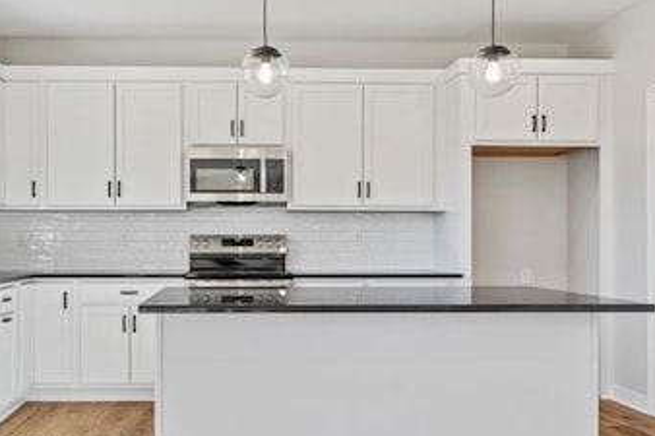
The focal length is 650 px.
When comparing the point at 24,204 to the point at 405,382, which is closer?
the point at 405,382

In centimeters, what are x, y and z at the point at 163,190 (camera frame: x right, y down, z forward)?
(-122, -20, 475)

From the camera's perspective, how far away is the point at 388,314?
8.83 ft

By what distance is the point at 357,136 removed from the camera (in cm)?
494

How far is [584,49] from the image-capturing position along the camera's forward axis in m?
5.31

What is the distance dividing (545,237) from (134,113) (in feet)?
10.9

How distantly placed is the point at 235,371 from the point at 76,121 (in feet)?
9.38

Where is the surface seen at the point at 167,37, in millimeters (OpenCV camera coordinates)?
(-1251, -1400, 5005)

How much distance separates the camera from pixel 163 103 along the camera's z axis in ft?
15.5

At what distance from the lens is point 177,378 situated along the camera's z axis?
8.40ft

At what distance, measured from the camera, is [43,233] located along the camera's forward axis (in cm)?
489

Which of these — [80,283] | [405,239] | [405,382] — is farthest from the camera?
[405,239]

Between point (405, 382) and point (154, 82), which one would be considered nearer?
point (405, 382)

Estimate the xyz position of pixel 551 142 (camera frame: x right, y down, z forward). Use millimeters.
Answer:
(1544, -524, 4846)

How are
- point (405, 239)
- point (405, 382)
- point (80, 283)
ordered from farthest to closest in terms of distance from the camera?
point (405, 239), point (80, 283), point (405, 382)

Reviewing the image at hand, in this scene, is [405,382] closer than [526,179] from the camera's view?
Yes

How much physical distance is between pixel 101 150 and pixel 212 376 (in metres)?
2.67

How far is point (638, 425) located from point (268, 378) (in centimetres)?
267

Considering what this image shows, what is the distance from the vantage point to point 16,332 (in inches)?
162

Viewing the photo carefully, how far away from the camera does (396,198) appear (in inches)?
197

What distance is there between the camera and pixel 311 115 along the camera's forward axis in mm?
4897

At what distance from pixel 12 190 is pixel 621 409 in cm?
446

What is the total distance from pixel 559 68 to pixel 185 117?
2.67m
